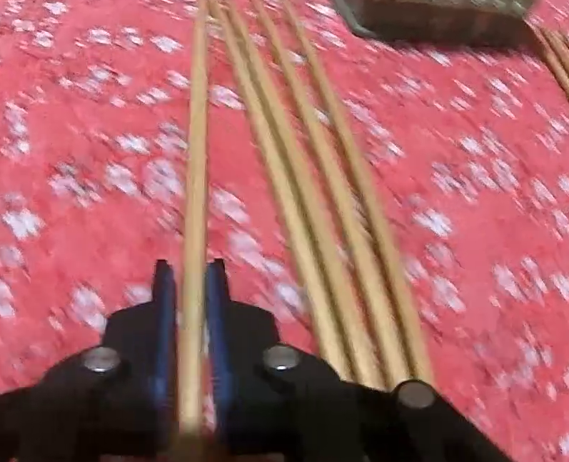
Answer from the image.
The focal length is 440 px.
> The spot at (242, 313) or the spot at (7, 98): which one is nearer the camera?
The spot at (242, 313)
> Could you estimate how far the spot at (469, 289) is from the camera?
~14.7 centimeters
> How far is the spot at (195, 34) from where the picture was taken?
~18.7 centimeters
> hey which is further back, the spot at (433, 160) or the spot at (524, 72)
The spot at (524, 72)
> From the camera, how far is the spot at (303, 57)?
~19.1 centimeters
